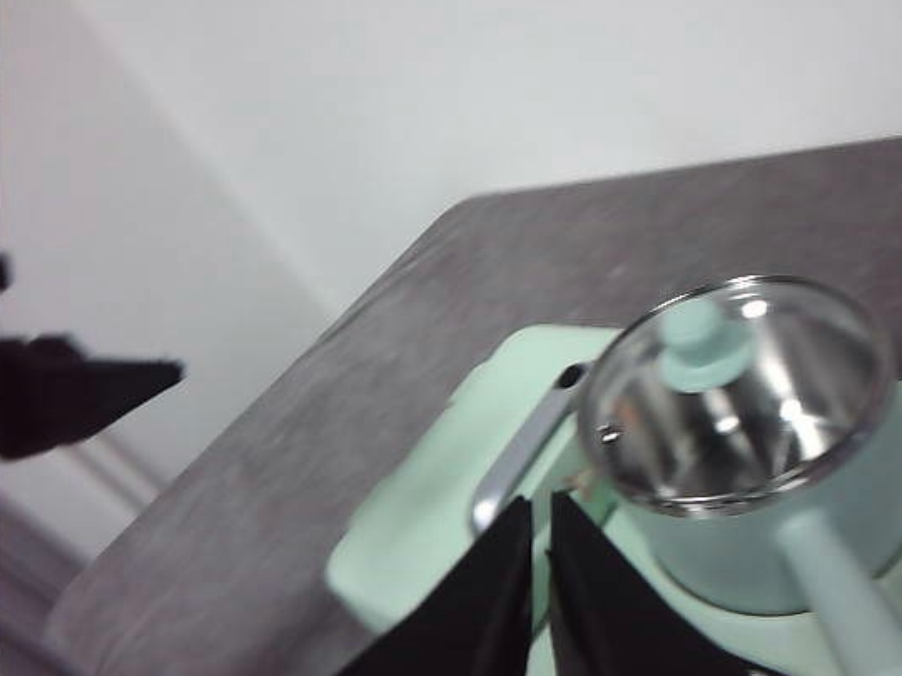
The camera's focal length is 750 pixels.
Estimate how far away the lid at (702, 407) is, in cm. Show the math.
Actual size ≈ 15.2 cm
Edge pixels: (588, 456), (883, 331)
Size in the image = √((883 − 588)² + (456 − 331)²) = 320 px
Distance from the camera = focal length × actual size / size in the image = 750 × 15.2 / 320 = 35.6 cm
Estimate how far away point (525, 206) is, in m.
1.03
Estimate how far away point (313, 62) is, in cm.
111.7
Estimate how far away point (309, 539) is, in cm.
67.9
